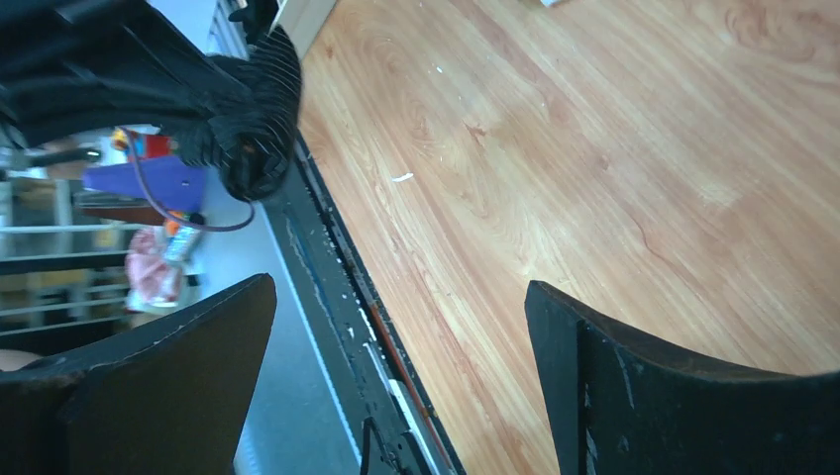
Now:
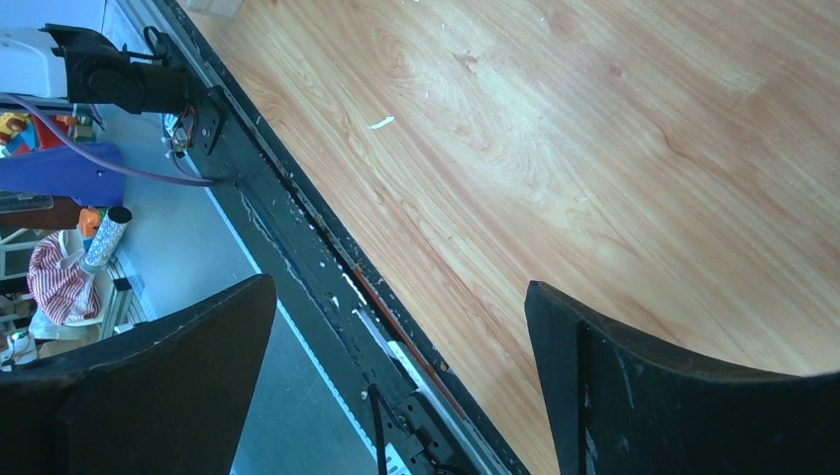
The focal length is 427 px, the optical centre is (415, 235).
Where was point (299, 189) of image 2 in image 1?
[335, 223]
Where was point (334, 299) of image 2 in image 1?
[350, 330]
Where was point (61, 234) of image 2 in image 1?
[156, 228]
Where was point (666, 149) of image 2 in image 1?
[643, 248]
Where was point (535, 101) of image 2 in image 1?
[531, 180]
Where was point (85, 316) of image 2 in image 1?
[169, 298]
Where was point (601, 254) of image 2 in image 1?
hidden
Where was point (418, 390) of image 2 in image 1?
[410, 430]
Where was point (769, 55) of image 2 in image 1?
[745, 172]
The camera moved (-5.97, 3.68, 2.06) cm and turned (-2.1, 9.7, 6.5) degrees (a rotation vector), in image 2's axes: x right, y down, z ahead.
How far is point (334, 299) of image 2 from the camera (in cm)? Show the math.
In image 1: (350, 330)
Lens distortion: small
With the camera's turn undone = (350, 330) rotated by (2.1, -9.7, -6.5) degrees = (285, 328)
Disparity in x = 285 − 334 = -49 px
Pixels from centre = 285 − 415 = -130 px
Depth = (focal length × move right − pixels from centre × move ahead) ÷ disparity = (427 × (-5.97) − (-130) × 2.06) ÷ (-49) = (-2549.19 − (-267.8)) ÷ (-49) = -2281.39 ÷ (-49) = 46.6 cm
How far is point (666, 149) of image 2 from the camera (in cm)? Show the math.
In image 1: (643, 248)
Lens distortion: small
With the camera's turn undone = (643, 248) rotated by (2.1, -9.7, -6.5) degrees = (556, 212)
Disparity in x = 556 − 666 = -110 px
Pixels from centre = 556 − 415 = 141 px
Depth = (focal length × move right − pixels from centre × move ahead) ÷ disparity = (427 × (-5.97) − 141 × 2.06) ÷ (-110) = (-2549.19 − 290.46) ÷ (-110) = -2839.65 ÷ (-110) = 25.8 cm
